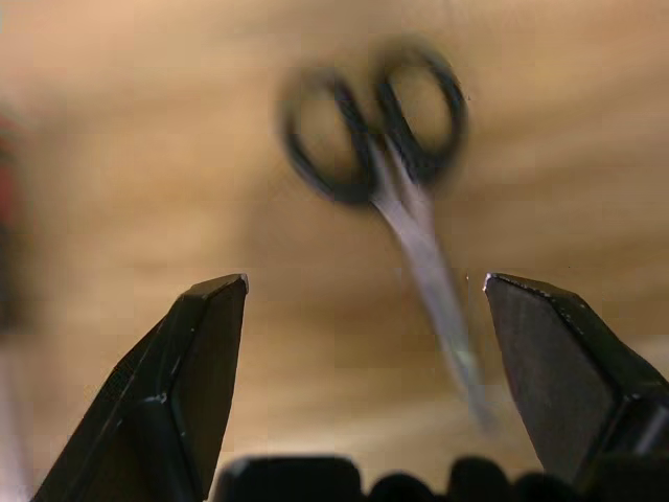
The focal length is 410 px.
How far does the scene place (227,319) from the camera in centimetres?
8.9

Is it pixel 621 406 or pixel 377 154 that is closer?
pixel 621 406

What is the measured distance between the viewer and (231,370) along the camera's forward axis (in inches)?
3.56

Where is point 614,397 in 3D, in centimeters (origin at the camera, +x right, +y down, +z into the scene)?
(4.3, 2.2, 6.2)

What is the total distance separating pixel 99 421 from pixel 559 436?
0.254 ft

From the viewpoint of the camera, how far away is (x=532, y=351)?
0.084m

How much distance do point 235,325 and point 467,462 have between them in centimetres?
5.7

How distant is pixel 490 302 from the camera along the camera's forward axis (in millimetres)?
105

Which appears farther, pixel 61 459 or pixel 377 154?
pixel 377 154

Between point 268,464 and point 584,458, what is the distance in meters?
0.053

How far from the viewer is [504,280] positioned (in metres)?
0.098

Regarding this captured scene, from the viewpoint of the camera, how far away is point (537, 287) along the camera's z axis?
0.285 feet

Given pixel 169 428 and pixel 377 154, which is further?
pixel 377 154

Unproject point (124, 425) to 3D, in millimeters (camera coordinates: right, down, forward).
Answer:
(-30, 25, 59)

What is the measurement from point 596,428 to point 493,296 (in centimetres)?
4.1

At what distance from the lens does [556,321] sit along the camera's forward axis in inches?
3.00

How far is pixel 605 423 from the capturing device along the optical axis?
0.211 ft

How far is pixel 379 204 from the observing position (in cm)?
12.6

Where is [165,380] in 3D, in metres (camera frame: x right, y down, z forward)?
(-0.026, 0.020, 0.063)
